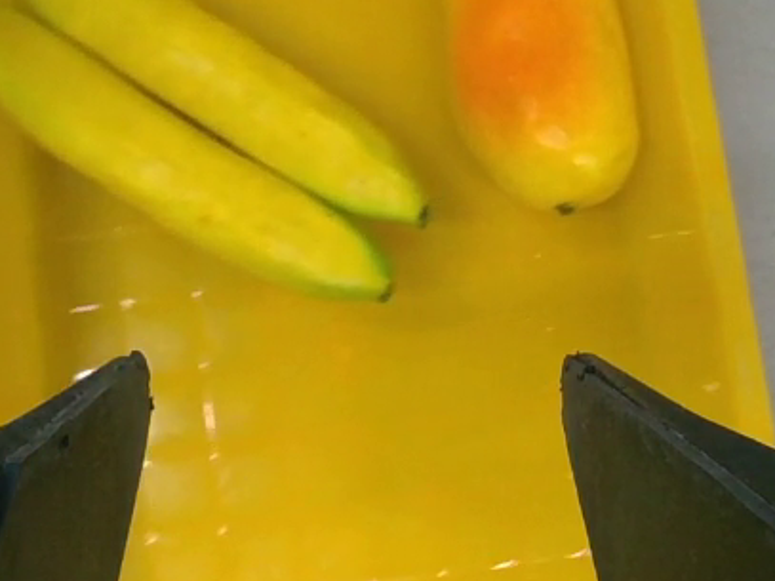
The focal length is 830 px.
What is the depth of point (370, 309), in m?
0.302
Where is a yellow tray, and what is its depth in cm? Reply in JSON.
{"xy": [358, 551], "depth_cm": 29.2}
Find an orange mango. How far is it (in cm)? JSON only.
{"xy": [543, 100], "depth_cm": 26.2}
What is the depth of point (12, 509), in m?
0.090
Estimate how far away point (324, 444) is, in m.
0.296
